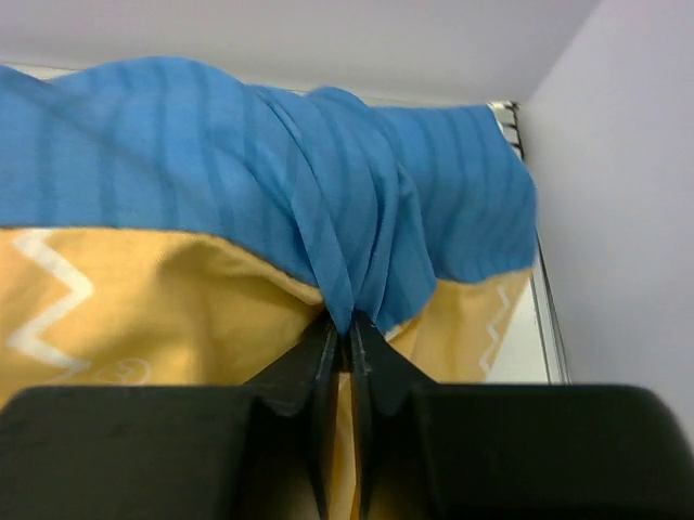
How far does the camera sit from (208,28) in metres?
0.437

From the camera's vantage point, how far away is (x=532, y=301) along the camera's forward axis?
43.5 cm

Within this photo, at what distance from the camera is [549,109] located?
488 millimetres

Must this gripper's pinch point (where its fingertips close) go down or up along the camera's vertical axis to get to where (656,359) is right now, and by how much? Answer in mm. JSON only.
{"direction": "down", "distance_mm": 60}

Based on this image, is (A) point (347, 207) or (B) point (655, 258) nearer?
(A) point (347, 207)

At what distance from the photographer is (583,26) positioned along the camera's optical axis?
0.431 m

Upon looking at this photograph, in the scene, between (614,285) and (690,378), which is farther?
(614,285)

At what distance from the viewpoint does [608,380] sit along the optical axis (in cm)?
38.9

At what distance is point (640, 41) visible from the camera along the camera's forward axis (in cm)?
36.2

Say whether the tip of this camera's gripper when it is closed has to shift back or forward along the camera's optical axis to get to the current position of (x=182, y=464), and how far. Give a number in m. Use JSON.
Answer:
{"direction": "back", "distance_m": 0.117}

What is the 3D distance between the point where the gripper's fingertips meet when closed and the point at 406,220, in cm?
4.1

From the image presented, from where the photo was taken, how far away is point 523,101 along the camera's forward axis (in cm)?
53.3

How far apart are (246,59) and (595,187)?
0.390m

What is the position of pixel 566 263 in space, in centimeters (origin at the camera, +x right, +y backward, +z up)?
(23.7, -45.1, -0.6)

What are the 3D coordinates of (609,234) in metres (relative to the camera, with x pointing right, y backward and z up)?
(0.247, -0.391, 0.022)

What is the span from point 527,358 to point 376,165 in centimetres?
33.0

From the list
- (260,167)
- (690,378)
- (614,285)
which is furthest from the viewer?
(614,285)

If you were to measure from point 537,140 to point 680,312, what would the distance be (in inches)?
10.46

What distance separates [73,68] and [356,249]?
505mm

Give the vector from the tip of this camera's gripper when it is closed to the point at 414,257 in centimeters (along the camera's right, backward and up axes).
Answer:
(2.5, -0.3, 2.1)

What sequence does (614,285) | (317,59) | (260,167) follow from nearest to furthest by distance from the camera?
1. (260,167)
2. (614,285)
3. (317,59)

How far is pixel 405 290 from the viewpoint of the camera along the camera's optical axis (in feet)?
0.491

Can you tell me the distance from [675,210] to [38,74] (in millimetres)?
629

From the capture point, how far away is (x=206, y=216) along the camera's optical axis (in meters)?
0.125

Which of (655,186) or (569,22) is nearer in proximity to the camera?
(655,186)

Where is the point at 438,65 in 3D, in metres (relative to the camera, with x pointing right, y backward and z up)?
(0.108, -0.480, 0.218)

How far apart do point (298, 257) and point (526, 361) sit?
13.57 inches
